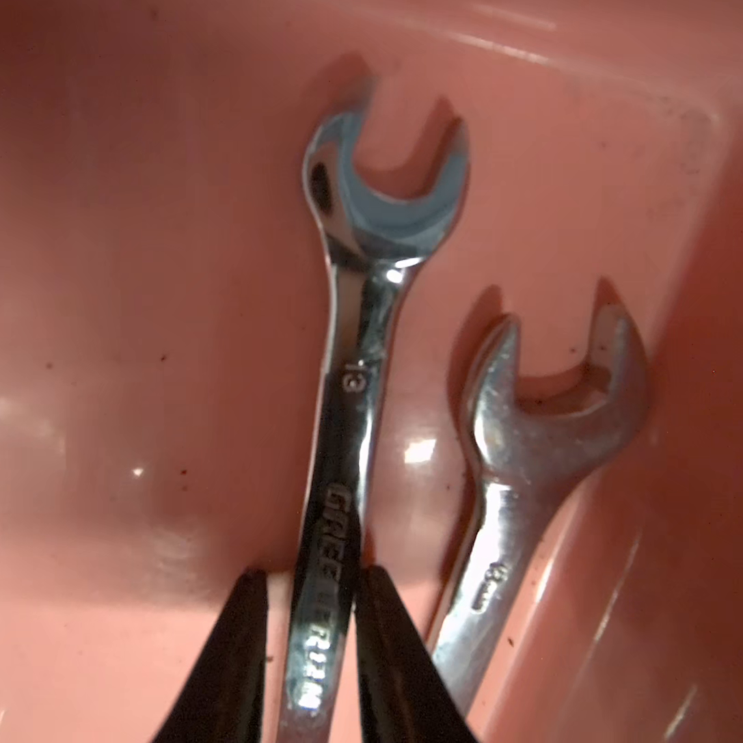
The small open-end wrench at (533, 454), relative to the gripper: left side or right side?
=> right
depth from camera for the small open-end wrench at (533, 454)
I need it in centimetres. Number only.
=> 8.4
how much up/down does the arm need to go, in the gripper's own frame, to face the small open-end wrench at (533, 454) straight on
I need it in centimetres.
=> 3.1 up
